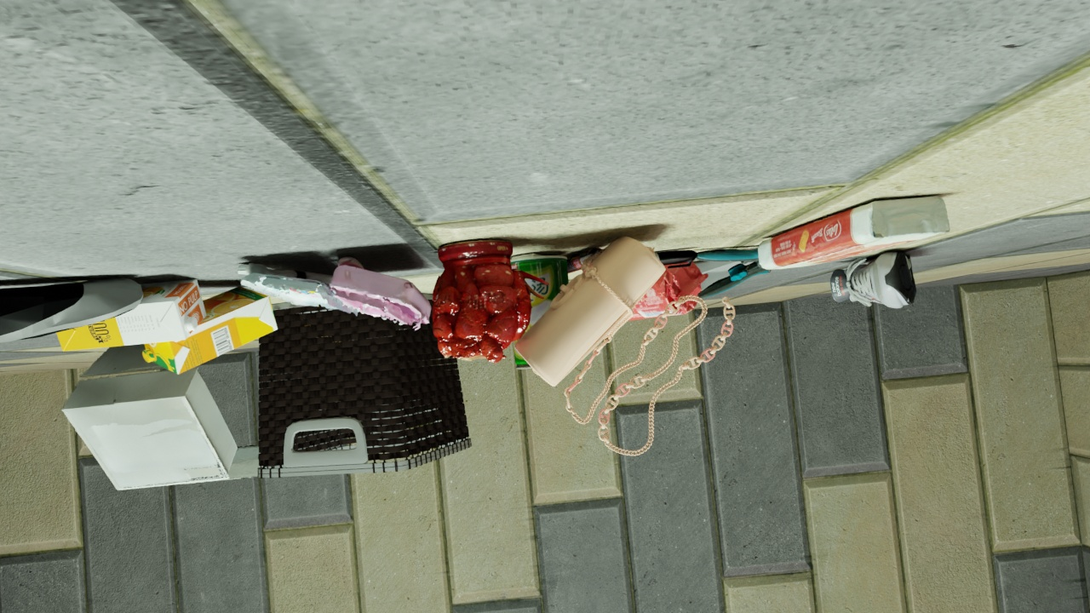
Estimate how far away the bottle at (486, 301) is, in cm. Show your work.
Opposite edges: (491, 239), (491, 362)
Physical span across the view ≈ 11.5 cm
Apparent span = 362 - 239 = 123 px
Focal length ≈ 780 px
Distance = focal length · physical span / apparent span = 780 · 11.5 / 123 = 72.9 cm
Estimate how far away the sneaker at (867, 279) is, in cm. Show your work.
Opposite edges: (829, 280), (915, 281)
Physical span across the view ≈ 14.0 cm
Apparent span = √((915 - 829)² + (281 - 280)²) = 86 px
Distance = focal length · physical span / apparent span = 780 · 14.0 / 86 = 127.0 cm
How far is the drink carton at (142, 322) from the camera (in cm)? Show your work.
Opposite edges: (57, 333), (204, 317)
Physical span across the view ≈ 14.3 cm
Apparent span = √((204 - 57)² + (333 - 317)²) = 148 px
Distance = focal length · physical span / apparent span = 780 · 14.3 / 148 = 75.4 cm
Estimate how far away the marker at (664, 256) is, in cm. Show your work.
Opposite edges: (568, 259), (698, 255)
Physical span across the view ≈ 15.4 cm
Apparent span = √((698 - 568)² + (259 - 255)²) = 130 px
Distance = focal length · physical span / apparent span = 780 · 15.4 / 130 = 92.4 cm
